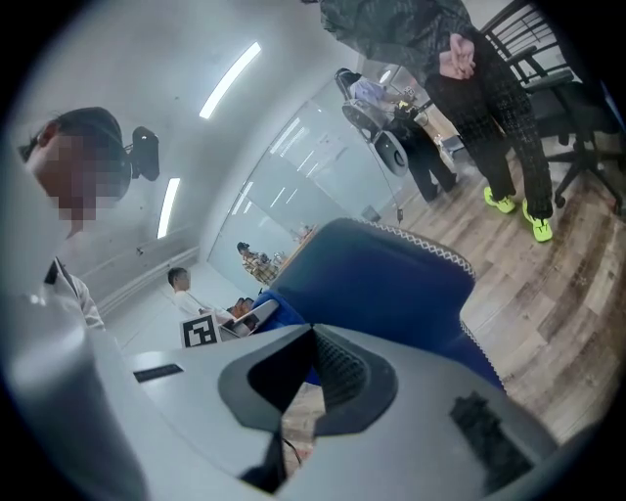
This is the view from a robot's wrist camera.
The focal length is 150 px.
The surface at (245, 164) is how far from the camera?
1: 15 ft 2: 8 ft
Answer: 2
How far is the surface at (259, 236) from me, looking through this camera?
1: 10 ft 2: 5 ft
Answer: 1
What is the depth value of the surface at (280, 167)?
1: 8 ft 2: 16 ft
Answer: 1
Given 4.1 ft, is the surface at (308, 127) nearer the camera than that?
1: Yes 2: No
Answer: 2
If I'm looking through this camera, how far away is the surface at (323, 120)?
1: 7 ft 2: 4 ft
Answer: 1
Is the chair at (380, 273) located more distant from the camera compared to the surface at (444, 250)?
1: No 2: Yes
Answer: 2
